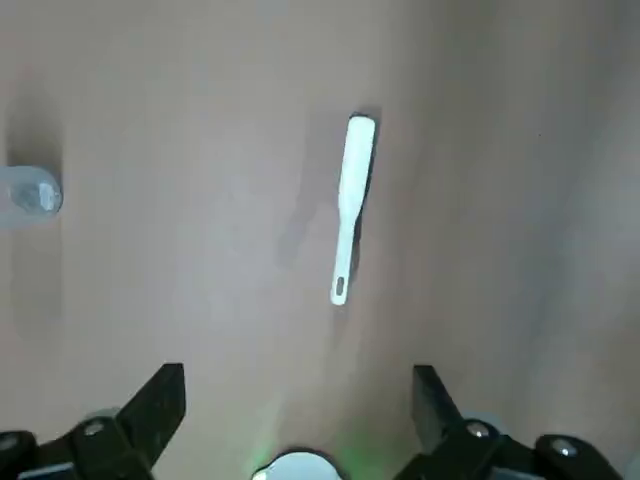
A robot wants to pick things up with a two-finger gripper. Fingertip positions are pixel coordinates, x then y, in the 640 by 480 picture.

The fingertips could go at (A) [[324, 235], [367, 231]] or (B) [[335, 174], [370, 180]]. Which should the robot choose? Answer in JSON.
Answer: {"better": "A", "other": "off_balance"}

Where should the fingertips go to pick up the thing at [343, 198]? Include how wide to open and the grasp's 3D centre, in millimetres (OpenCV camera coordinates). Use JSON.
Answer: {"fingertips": [[331, 205], [366, 210]], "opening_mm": 55, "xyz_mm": [42, -59, 609]}

